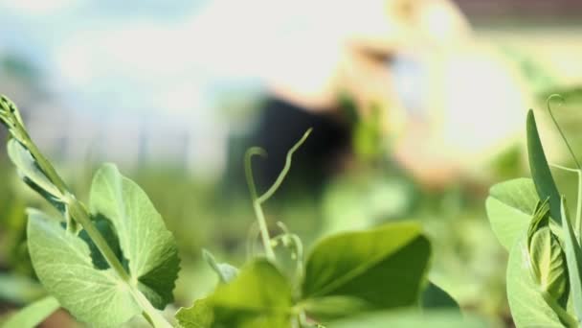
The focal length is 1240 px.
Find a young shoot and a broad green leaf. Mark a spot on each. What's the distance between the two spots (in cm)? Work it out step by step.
Young shoot: at (269, 191), depth ≈ 45.2 cm
Broad green leaf: at (138, 233), depth ≈ 43.3 cm
Offset in the image plane ≈ 4.8 cm
Depth offset = 45.2 − 43.3 = 1.9 cm
Distance = √(offset in the image plane² + depth offset²) = √(4.8² + 1.9²) = 5.2 cm
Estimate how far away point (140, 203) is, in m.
0.428
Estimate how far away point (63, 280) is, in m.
0.433
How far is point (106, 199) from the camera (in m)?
0.448
